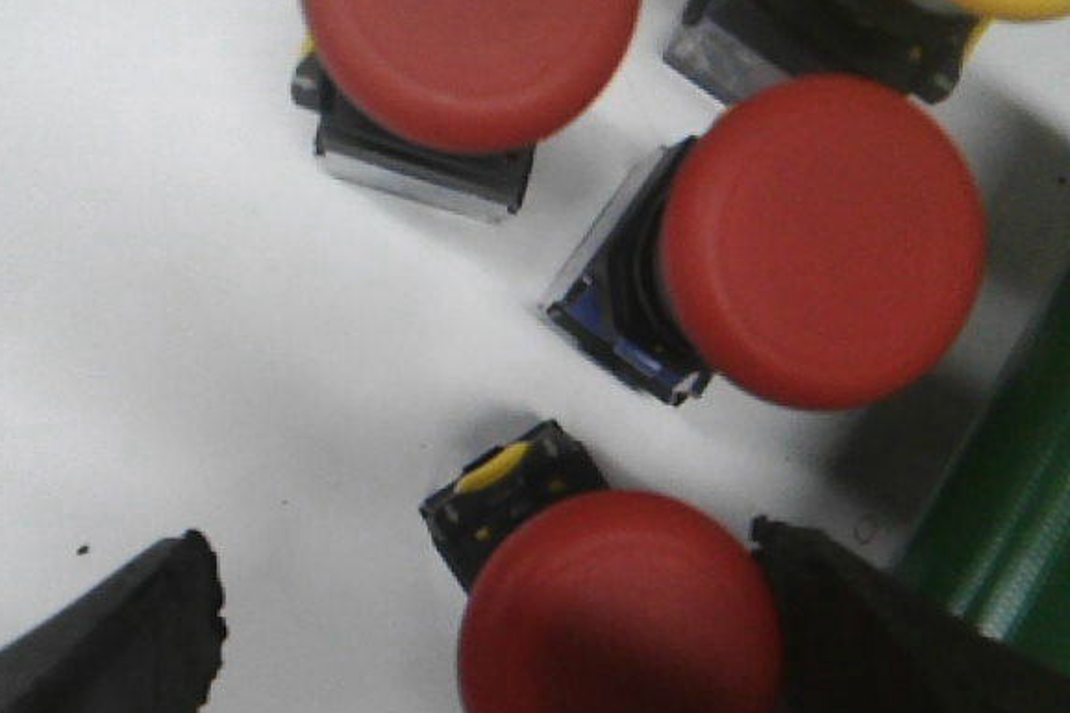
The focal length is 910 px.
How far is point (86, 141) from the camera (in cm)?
16.8
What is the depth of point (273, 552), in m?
0.18
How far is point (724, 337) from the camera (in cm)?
10.6
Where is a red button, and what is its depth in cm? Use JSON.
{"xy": [619, 656], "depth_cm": 10.8}
